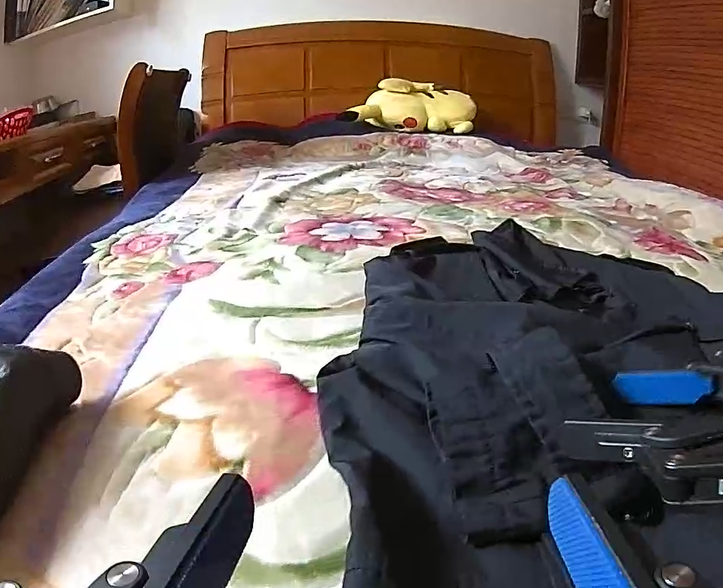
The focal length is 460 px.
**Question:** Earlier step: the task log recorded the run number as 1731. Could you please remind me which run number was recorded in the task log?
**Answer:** The run number recorded was 1731.

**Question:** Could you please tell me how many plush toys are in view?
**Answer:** One plush toy.

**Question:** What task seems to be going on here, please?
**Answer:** The grippers seem to be handling or folding a dark garment laid out on a bed.

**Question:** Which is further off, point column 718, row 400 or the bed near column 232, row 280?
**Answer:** bed near column 232, row 280

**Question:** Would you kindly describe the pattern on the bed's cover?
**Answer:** It has a floral pattern with pink flowers and green leaves on a cream background.

